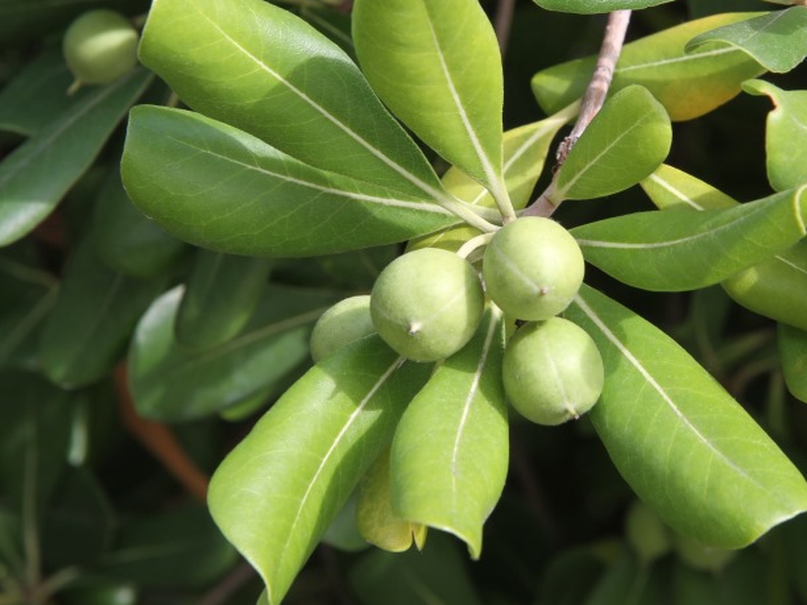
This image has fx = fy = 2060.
What's the as-the-crow-flies distance from the fruit cluster at (x=458, y=303) to the green leaf at (x=257, y=194), in cm?
approx. 3.5 cm

Depth-wise, which is further back, point (x=249, y=365) or the green fruit at (x=427, y=305)?
point (x=249, y=365)

At what distance from the camera does point (x=325, y=145) appear, in cm?
approx. 28.1 cm

Give me the depth of the green leaf at (x=257, y=194). (Unit: cm)
approx. 28.2 cm

Is the separation between the fruit cluster at (x=458, y=303) and the camera under 56 cm?
yes

How far back from the lens is point (x=33, y=94), in cm?
approx. 38.1 cm

Estimate the distance from the camera to point (x=604, y=241). (Unit: cm)
approx. 28.3 cm

